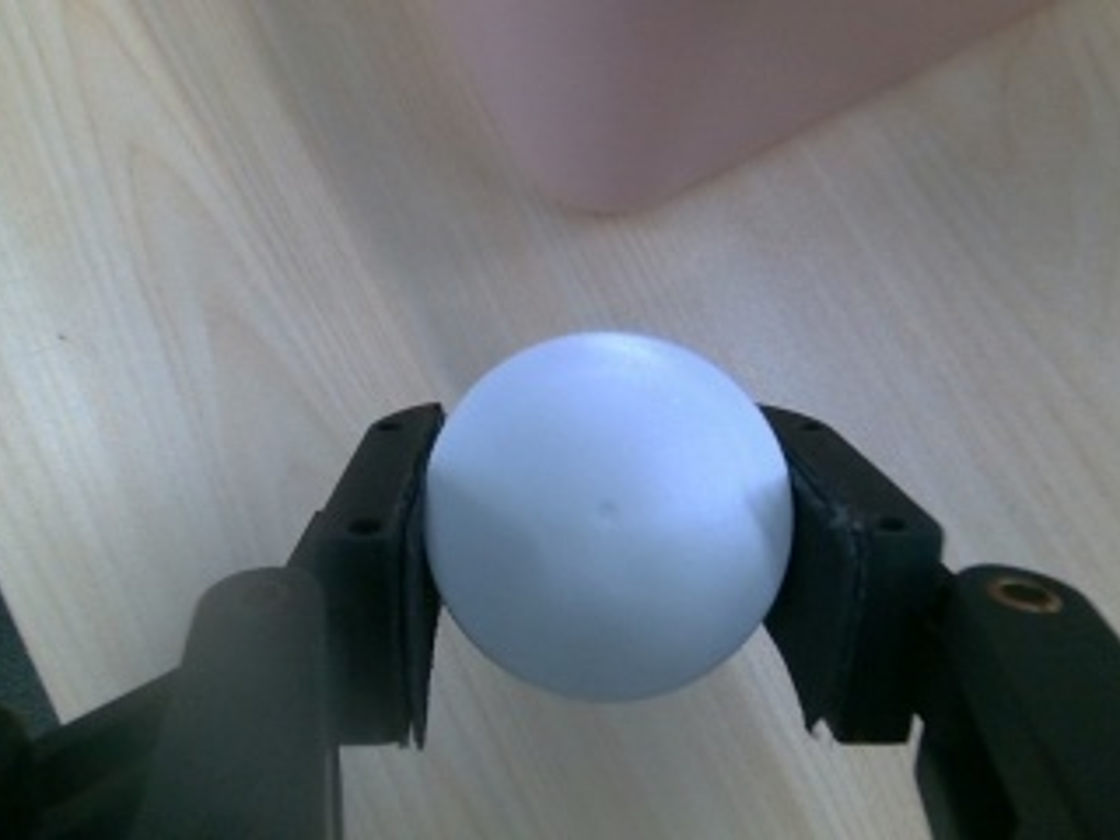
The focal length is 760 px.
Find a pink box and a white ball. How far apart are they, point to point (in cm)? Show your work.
Pink box: at (642, 92), depth: about 16.3 cm
White ball: at (610, 495), depth: about 8.2 cm
Gap across the image: about 8.0 cm
Depth gap = 16.3 - 8.2 = 8.1 cm
Straight-line distance = sqrt(gap across the image^2 + depth gap^2) = sqrt(8.0^2 + 8.1^2) = 11.4 cm
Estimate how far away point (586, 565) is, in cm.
8.2
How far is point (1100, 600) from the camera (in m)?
0.16
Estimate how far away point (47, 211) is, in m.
0.17
